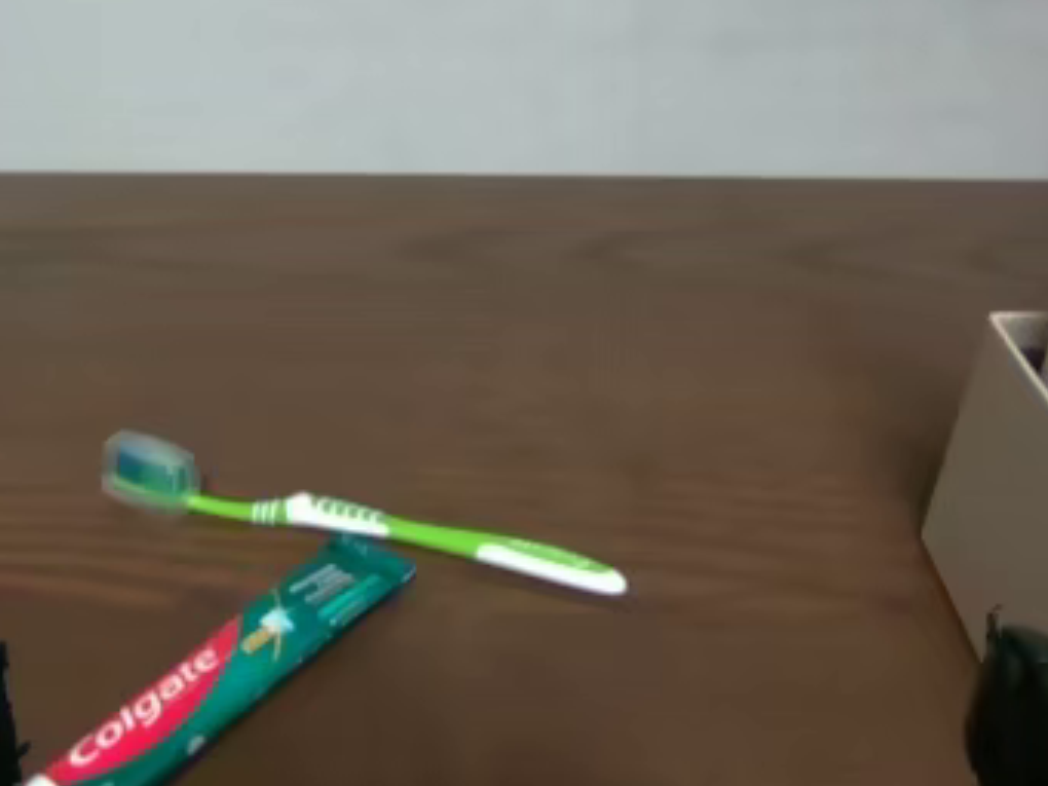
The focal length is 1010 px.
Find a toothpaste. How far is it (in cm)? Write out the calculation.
Pixel: (106, 775)
Endpoints: (159, 678), (208, 738)
Size in pixels = sqrt((208 - 159)^2 + (738 - 678)^2) = 77 px
Actual size: about 2.1 cm
Distance = focal length * actual size / size in pixels = 1010 * 2.1 / 77 = 27.5 cm
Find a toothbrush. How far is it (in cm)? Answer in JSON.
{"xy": [146, 466], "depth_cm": 35.6}
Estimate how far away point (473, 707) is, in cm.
29.2
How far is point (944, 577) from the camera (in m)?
0.330
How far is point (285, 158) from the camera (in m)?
0.621
